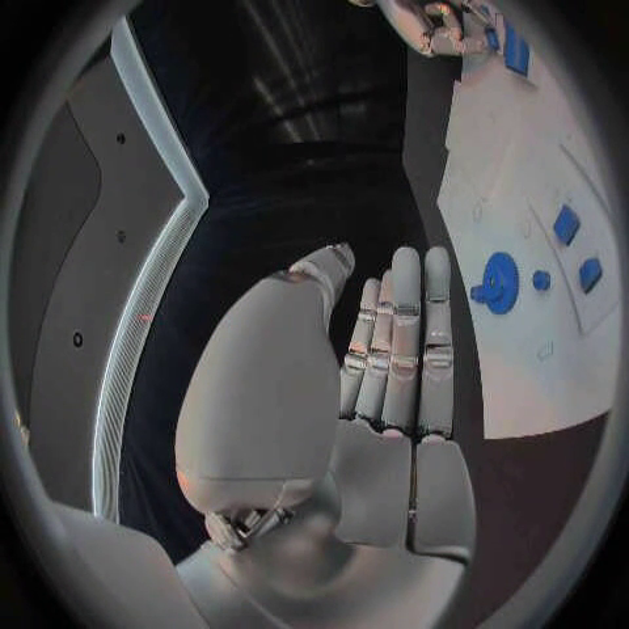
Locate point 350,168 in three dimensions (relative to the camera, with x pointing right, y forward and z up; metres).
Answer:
(0.189, 0.871, 0.669)

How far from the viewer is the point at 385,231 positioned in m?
0.65

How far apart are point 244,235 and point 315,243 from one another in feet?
1.70

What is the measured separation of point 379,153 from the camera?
841mm

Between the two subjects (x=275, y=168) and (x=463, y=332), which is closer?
(x=463, y=332)

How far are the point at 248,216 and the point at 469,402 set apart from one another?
1.28 metres

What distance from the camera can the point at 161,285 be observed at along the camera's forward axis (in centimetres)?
110.0

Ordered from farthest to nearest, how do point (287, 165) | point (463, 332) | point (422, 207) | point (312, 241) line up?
point (287, 165)
point (312, 241)
point (422, 207)
point (463, 332)

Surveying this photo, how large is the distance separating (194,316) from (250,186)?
2.985 feet

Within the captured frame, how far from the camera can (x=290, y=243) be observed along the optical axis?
0.82 meters

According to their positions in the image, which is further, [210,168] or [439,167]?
[210,168]

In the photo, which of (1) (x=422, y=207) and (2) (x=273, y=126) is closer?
(1) (x=422, y=207)

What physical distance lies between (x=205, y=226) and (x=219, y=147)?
0.58m

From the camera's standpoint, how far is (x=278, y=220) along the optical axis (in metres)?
0.92

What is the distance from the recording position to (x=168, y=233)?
1.15 metres

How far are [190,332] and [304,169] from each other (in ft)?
3.54

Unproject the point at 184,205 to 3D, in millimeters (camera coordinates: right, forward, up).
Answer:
(-1258, 1264, 826)

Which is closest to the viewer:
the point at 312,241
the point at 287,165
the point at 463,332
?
the point at 463,332

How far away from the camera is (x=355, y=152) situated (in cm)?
87.6

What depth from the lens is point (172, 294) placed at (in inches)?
43.83

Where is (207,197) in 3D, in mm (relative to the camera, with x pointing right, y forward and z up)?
(-1132, 1463, 967)

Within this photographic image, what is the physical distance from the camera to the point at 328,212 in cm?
80.2

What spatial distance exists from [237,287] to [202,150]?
1.37 m
